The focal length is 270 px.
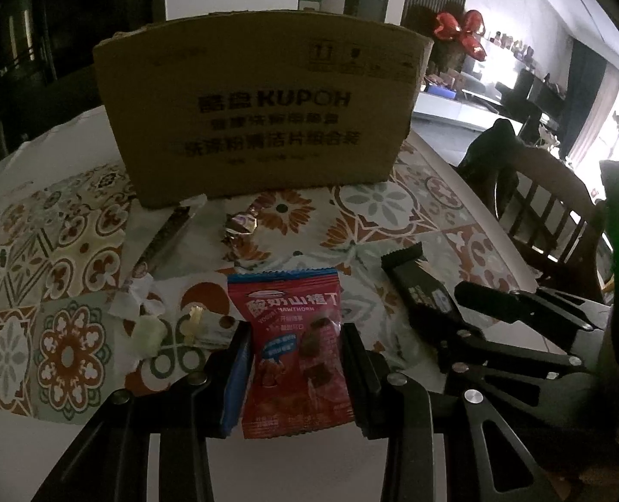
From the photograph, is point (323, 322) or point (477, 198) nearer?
point (323, 322)

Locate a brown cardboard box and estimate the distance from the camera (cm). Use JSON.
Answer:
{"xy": [265, 112], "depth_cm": 16.1}

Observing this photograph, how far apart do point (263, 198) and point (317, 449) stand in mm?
192

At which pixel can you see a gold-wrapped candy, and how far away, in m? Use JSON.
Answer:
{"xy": [239, 224], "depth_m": 0.181}

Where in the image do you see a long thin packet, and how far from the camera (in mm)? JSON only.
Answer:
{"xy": [170, 237], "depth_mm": 169}

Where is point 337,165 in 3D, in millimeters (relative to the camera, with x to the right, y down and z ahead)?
(24, -73, 218)

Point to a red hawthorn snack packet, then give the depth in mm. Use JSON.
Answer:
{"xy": [295, 349], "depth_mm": 103}

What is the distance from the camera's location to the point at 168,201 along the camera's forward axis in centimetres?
19.8

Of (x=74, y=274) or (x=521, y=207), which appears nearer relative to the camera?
(x=74, y=274)

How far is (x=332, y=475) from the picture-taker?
0.343 ft

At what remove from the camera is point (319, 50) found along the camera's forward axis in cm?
13.1

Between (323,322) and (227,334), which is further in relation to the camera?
(227,334)

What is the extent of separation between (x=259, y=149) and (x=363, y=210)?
103 millimetres

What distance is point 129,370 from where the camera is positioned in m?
0.123

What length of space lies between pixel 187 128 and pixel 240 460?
20.7cm

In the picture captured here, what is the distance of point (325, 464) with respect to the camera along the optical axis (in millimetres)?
108

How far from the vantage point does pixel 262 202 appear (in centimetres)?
21.9

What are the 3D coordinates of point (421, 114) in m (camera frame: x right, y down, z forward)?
(0.977, -1.185, 1.931)

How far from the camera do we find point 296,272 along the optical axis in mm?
131

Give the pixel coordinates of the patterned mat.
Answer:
[41,250]

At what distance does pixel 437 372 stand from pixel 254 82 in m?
0.219

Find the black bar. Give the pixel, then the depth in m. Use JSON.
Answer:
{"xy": [416, 284], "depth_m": 0.174}

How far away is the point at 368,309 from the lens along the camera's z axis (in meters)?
0.170
